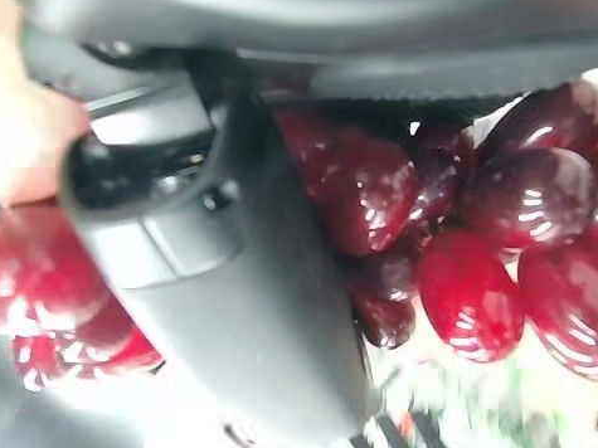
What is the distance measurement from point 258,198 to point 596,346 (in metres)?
0.08

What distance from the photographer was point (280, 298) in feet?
0.21

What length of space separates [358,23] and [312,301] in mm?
45

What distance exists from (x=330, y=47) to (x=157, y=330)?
0.165ft

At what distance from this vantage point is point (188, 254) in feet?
0.18

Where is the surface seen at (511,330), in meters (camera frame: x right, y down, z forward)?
(0.050, 0.025, 0.083)

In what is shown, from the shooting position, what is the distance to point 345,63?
0.178 feet

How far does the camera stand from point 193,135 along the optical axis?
54 millimetres

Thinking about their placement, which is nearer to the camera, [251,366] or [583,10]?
[583,10]

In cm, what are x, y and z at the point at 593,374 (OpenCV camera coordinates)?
(6.8, 3.5, 7.9)

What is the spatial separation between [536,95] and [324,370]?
0.08 metres

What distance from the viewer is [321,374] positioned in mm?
77

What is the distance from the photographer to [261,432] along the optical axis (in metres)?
0.08

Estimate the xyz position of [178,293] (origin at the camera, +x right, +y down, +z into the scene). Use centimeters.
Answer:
(-1.8, 1.0, 5.8)

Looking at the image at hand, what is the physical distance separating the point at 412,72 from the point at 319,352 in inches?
2.09

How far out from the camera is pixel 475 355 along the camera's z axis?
8.6 cm

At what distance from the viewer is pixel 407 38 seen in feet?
0.15

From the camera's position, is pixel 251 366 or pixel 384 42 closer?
pixel 384 42

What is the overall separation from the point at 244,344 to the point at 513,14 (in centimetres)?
6.2

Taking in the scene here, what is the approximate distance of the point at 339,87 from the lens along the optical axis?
6.2cm
